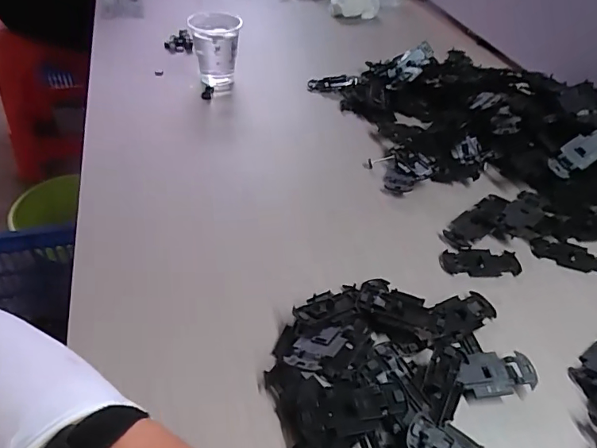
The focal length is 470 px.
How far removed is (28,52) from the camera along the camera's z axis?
132.6 cm

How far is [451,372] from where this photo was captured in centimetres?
30.5

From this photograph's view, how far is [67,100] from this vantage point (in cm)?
157.5

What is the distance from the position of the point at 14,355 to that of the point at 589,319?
399 millimetres

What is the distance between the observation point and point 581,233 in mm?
433

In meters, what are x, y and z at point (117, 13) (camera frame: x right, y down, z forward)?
(-0.305, -0.355, 0.781)

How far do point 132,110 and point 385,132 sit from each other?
34.8 centimetres

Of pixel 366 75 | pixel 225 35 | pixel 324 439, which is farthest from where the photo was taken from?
pixel 366 75

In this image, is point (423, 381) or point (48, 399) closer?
point (48, 399)

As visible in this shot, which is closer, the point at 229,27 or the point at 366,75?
the point at 229,27

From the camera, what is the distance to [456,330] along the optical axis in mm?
336

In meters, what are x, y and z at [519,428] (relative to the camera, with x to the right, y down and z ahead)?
(0.139, 0.129, 0.296)

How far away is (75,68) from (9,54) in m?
0.303

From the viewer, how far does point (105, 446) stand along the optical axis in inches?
8.36

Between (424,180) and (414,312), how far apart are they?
171 millimetres

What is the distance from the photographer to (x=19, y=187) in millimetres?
1540

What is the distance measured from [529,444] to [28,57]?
153.1cm

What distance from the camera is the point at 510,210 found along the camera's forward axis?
431mm

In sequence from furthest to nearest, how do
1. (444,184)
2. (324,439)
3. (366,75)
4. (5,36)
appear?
(5,36), (366,75), (444,184), (324,439)

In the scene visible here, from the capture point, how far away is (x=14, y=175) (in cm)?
155.2

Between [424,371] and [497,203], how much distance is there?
0.209 m

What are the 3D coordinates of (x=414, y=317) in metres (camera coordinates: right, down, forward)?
(0.083, 0.067, 0.336)
